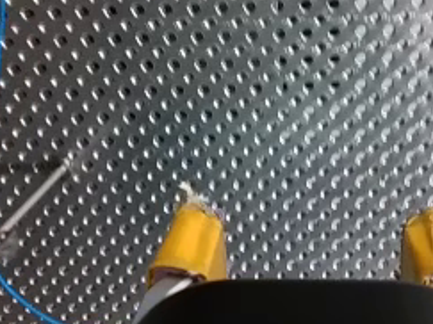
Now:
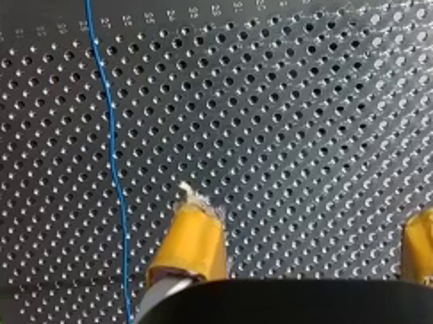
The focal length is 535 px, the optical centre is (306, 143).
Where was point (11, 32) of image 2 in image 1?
out of view
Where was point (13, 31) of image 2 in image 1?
out of view
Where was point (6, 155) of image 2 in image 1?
out of view
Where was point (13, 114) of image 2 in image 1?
out of view
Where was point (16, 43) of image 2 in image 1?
out of view
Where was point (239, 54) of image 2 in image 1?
out of view
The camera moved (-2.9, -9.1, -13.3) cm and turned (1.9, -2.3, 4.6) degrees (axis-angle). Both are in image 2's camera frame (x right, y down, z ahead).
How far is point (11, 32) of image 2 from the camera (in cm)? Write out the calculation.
Same point in image 1: out of view, so can't triangulate
Estimated depth: about 48.4 cm
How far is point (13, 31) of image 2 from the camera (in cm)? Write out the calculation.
Same point in image 1: out of view, so can't triangulate
Estimated depth: about 48.4 cm
